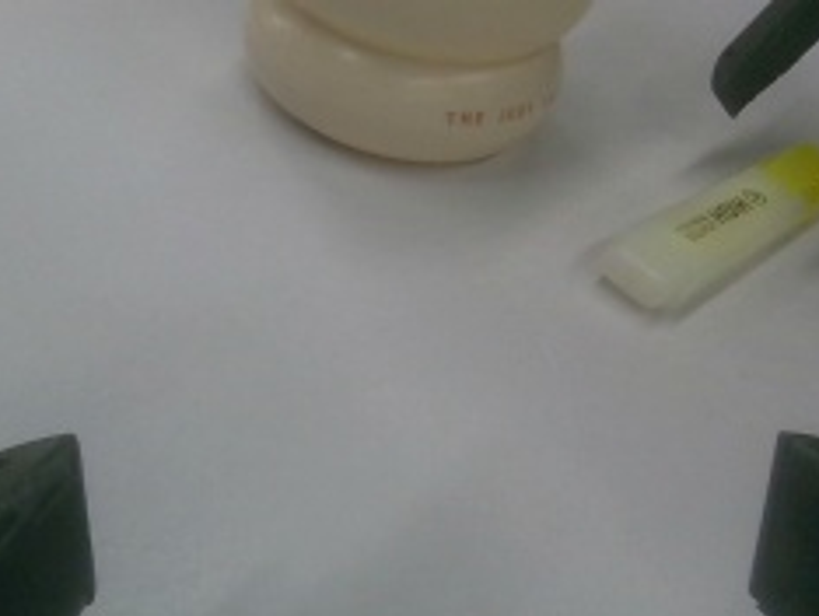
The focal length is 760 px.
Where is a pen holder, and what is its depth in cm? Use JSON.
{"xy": [421, 78], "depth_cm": 20.8}
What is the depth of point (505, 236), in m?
0.221
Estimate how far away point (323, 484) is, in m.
0.156
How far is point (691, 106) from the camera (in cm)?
29.5
